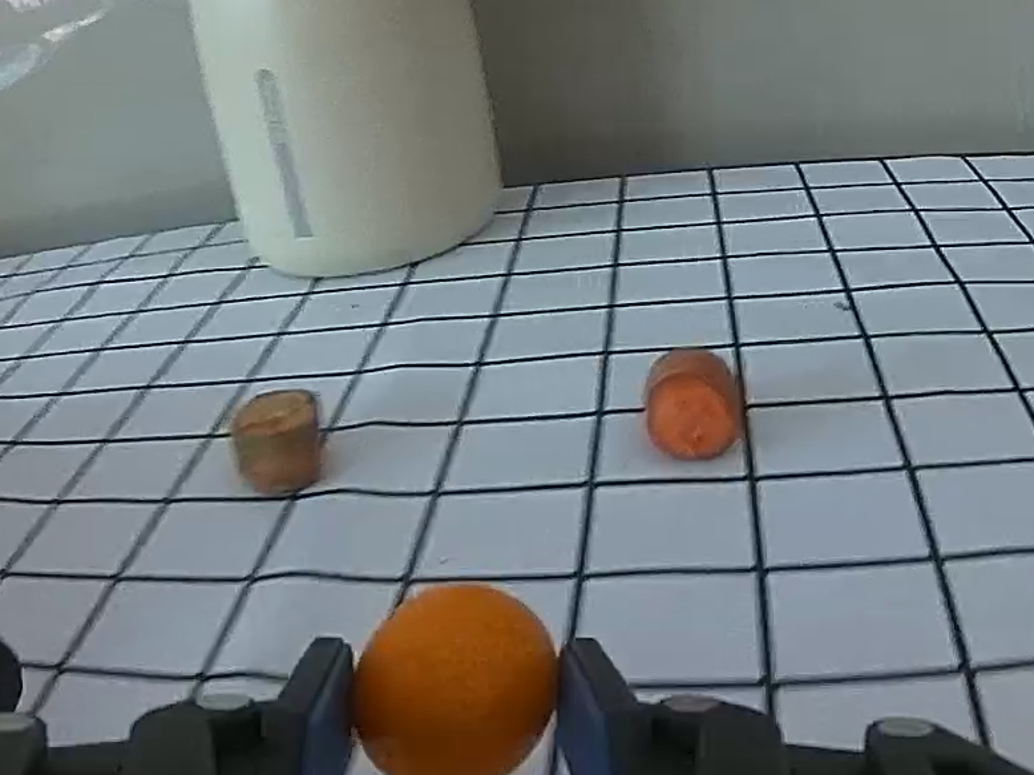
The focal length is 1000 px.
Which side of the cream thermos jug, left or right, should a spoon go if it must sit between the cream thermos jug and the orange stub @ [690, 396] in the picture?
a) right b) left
a
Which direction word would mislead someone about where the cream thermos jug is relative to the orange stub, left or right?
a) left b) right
b
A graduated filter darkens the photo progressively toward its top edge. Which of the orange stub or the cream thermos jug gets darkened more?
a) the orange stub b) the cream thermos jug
b
